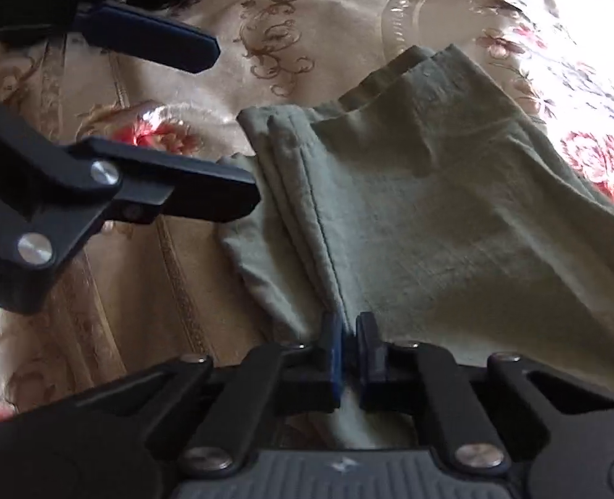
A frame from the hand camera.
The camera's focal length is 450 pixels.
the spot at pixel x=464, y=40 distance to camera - 30.6 cm
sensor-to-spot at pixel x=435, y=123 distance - 19.1 cm
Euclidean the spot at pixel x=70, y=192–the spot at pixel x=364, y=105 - 14.6 cm
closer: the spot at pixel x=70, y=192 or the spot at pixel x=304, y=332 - The spot at pixel x=70, y=192
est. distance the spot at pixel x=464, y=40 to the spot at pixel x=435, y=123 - 16.4 cm
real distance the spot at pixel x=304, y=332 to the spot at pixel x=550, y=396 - 9.0 cm
